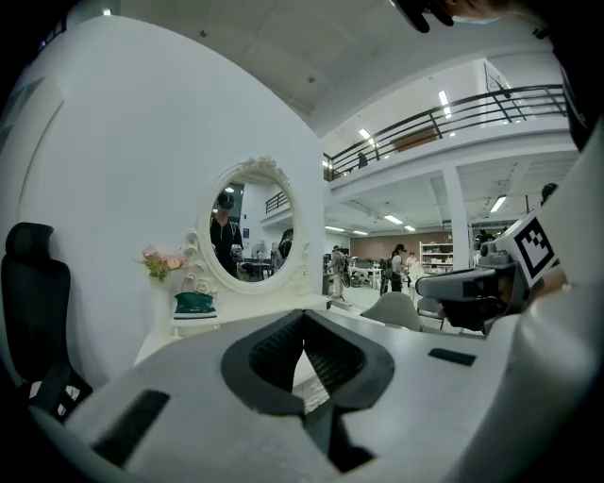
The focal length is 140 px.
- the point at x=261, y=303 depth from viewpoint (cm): 66.0
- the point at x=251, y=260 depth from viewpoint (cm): 70.4
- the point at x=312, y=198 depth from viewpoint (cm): 93.8
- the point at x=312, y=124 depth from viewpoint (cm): 410.6
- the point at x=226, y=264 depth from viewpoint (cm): 61.7
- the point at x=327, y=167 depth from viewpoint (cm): 355.7
